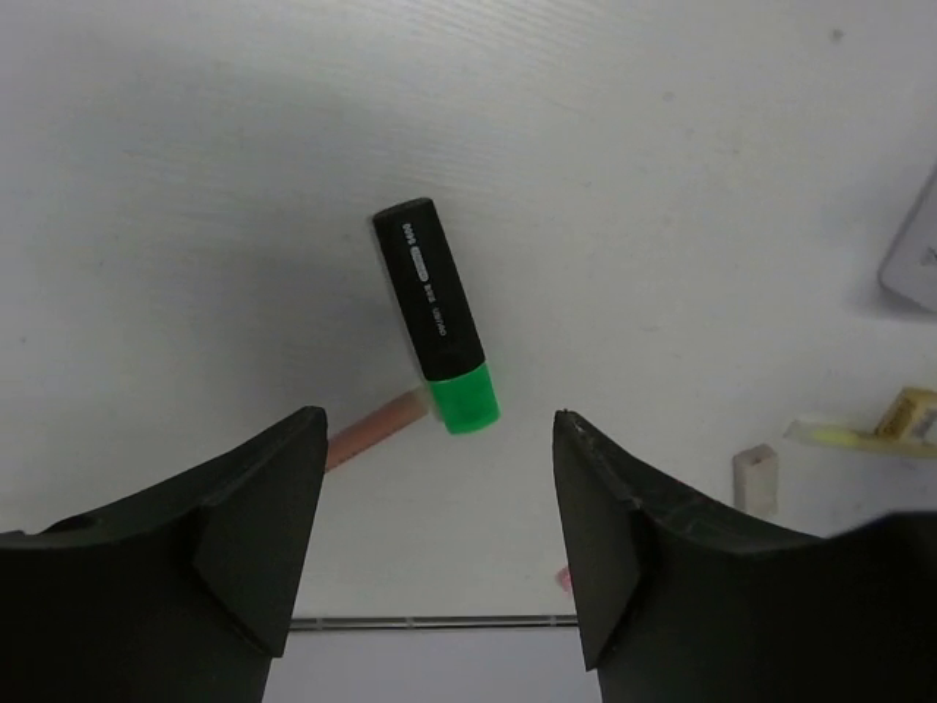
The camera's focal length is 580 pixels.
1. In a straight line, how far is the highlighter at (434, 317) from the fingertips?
~9 cm.
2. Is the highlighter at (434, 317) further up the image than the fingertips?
Yes.
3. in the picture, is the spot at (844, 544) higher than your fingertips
No.
